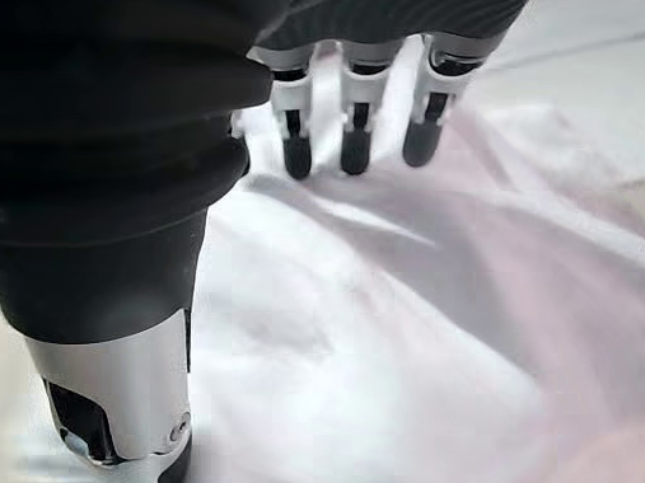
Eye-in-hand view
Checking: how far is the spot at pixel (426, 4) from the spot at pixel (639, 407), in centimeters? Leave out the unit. 14.2
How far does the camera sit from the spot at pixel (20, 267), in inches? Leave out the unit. 2.4
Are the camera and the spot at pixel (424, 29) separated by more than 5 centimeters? Yes.
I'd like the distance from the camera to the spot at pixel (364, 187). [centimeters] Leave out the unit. 21.0
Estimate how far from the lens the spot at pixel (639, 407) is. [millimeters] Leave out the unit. 138
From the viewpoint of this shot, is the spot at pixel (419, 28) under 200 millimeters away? Yes.
